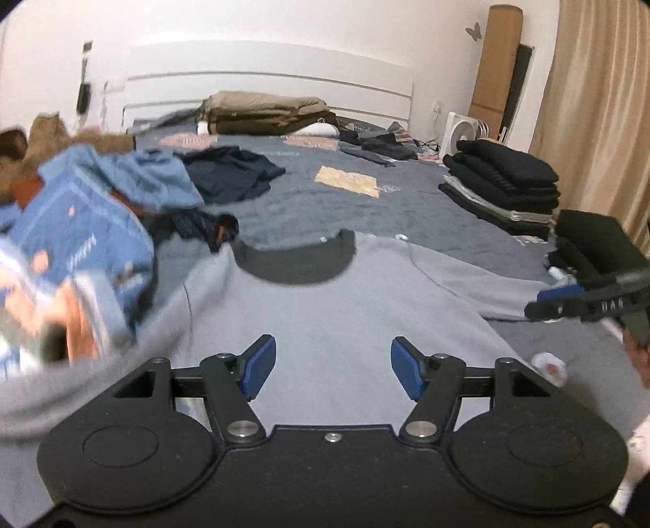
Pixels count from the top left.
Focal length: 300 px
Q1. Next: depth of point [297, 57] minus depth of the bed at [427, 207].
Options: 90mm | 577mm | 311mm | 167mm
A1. 577mm

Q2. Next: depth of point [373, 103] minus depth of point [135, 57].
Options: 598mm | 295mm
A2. 598mm

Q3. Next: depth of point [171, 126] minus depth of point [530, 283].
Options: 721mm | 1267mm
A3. 721mm

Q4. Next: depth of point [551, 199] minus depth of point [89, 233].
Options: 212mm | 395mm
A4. 395mm

